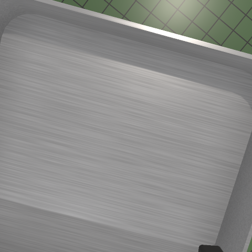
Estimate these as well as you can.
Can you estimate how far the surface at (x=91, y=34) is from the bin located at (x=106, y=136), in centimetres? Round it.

Approx. 10 centimetres.

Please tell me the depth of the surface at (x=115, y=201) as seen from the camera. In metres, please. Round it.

Approx. 0.28 metres.

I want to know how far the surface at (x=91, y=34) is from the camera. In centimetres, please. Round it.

Approx. 26 centimetres.

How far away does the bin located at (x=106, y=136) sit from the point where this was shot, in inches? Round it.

Approx. 11 inches.

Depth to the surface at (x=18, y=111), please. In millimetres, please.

Approx. 268 millimetres.

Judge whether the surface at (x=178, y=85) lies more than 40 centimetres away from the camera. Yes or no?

No.

